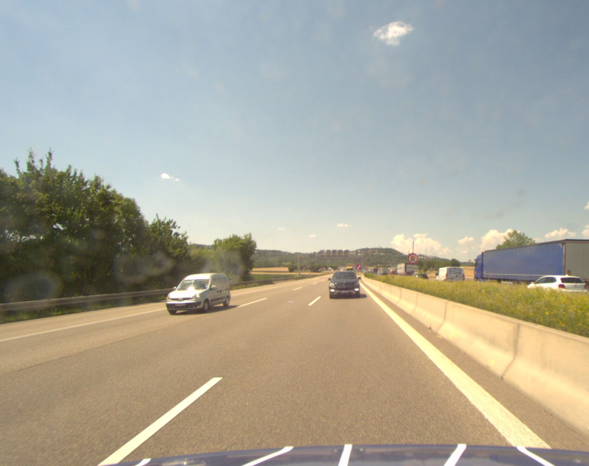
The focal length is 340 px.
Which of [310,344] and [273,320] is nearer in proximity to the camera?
[310,344]

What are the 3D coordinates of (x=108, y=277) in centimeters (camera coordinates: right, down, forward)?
(-1295, 342, 2638)

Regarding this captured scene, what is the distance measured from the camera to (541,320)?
5.15 m

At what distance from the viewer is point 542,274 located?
22.2 m

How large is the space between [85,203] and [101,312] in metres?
8.82

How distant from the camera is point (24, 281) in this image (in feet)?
63.2

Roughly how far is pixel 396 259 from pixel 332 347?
15260 millimetres

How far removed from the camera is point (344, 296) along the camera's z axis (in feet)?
64.9

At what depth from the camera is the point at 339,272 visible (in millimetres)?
22342

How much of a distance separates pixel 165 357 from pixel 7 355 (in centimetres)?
417

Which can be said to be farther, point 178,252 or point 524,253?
point 178,252

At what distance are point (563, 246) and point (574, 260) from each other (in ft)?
5.10

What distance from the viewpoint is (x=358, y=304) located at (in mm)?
16915

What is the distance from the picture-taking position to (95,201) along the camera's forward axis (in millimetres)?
25395

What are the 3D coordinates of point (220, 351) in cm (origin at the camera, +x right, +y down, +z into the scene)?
(-159, 267, 761)

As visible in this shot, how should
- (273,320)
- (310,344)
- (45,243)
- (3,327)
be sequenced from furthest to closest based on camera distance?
(45,243)
(3,327)
(273,320)
(310,344)

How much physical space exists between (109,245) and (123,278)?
3040 millimetres

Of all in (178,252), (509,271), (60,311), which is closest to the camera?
(60,311)

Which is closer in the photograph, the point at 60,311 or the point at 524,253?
the point at 60,311

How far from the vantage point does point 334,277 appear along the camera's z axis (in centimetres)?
2198

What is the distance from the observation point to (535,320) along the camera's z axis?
480 centimetres

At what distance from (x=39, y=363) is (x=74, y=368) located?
4.20ft

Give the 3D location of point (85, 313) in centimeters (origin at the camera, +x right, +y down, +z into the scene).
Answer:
(-1029, 421, 1852)
